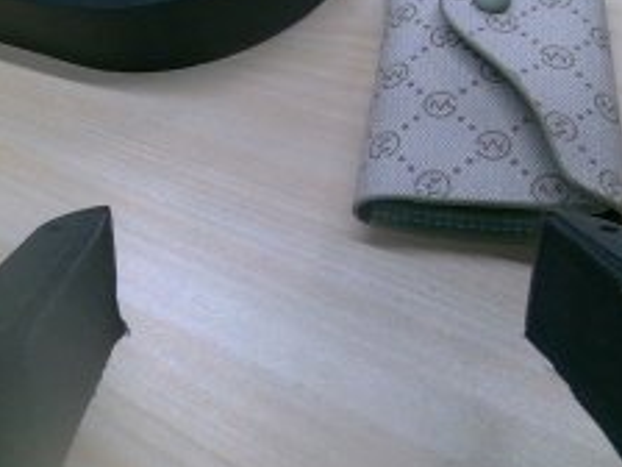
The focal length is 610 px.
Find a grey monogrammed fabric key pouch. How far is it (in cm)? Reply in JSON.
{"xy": [492, 148], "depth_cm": 15.0}
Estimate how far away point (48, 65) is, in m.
0.228
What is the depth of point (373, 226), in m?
0.167
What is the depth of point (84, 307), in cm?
8.2
